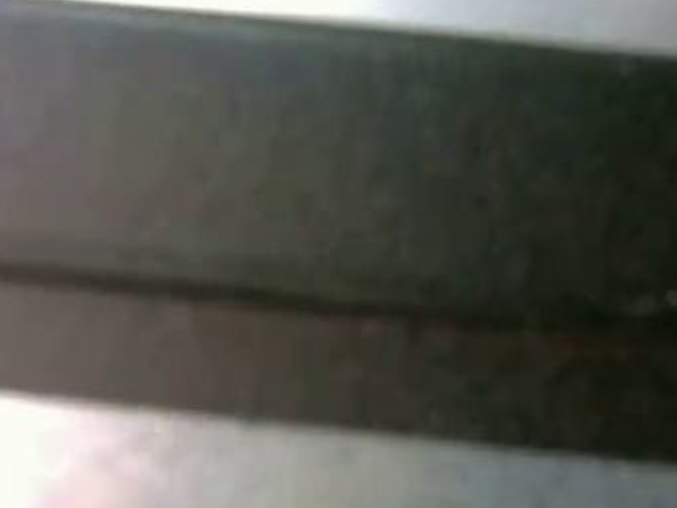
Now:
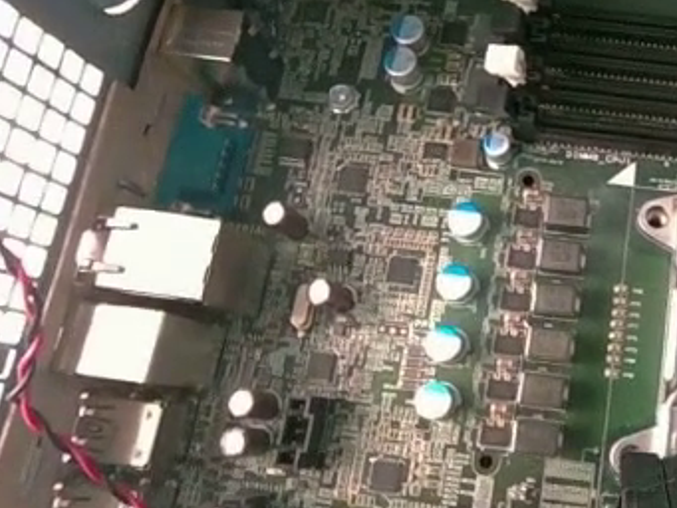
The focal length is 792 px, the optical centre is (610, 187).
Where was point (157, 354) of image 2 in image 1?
out of view
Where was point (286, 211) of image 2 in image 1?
out of view
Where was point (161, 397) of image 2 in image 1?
out of view
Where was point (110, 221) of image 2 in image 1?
out of view
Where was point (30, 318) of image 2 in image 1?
out of view
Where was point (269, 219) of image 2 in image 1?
out of view
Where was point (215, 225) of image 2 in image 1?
out of view
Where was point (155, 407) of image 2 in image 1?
out of view
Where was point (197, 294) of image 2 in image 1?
out of view
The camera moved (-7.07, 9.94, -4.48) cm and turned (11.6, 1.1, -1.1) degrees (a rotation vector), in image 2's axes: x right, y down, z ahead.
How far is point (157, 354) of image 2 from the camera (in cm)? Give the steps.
Match in image 1: out of view, so can't triangulate
Estimated depth ≈ 15.5 cm
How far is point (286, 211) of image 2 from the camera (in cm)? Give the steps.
Match in image 1: out of view, so can't triangulate
Estimated depth ≈ 17.9 cm
